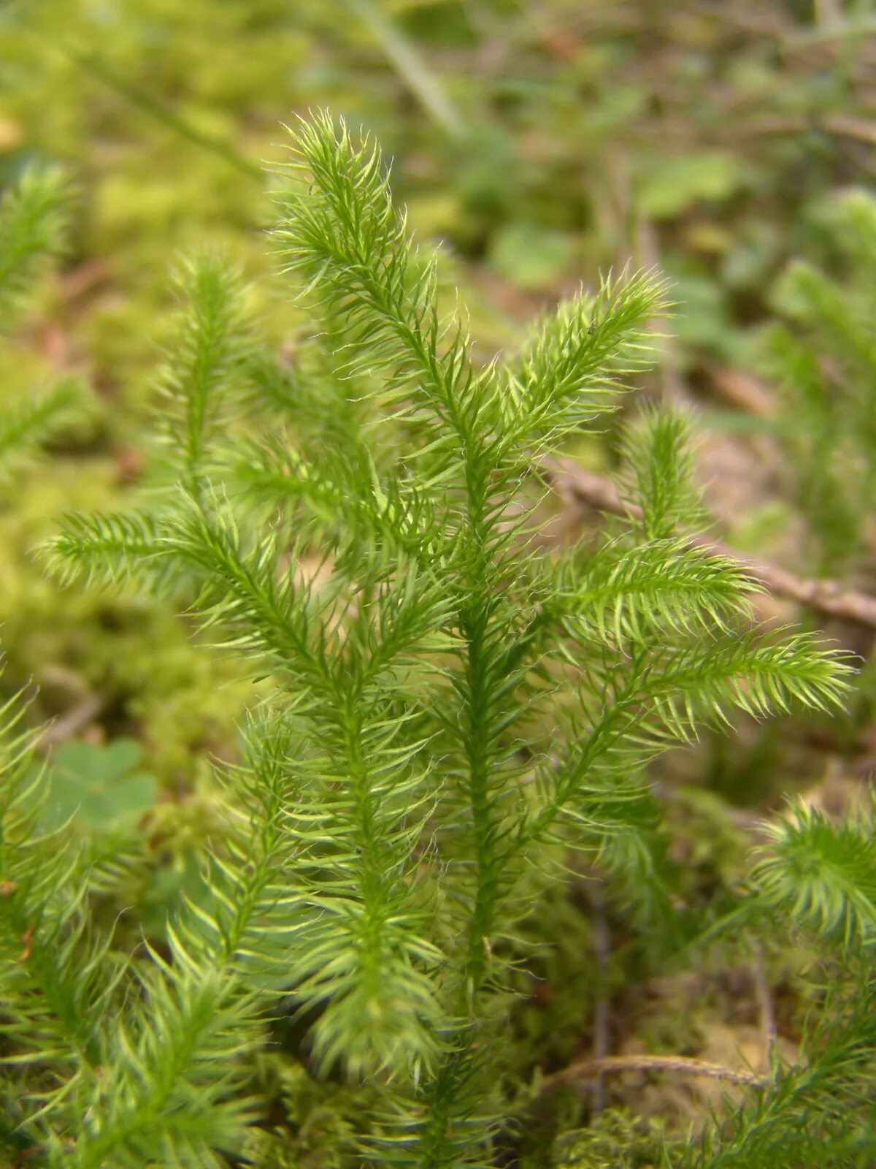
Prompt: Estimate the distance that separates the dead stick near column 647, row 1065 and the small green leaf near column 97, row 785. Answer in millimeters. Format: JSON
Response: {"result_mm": 69}

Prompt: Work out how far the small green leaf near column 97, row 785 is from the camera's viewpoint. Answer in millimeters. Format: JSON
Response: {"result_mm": 160}

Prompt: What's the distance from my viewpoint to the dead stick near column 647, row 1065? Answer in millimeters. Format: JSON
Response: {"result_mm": 139}

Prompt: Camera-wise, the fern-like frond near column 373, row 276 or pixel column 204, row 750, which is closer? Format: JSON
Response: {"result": "fern-like frond near column 373, row 276"}

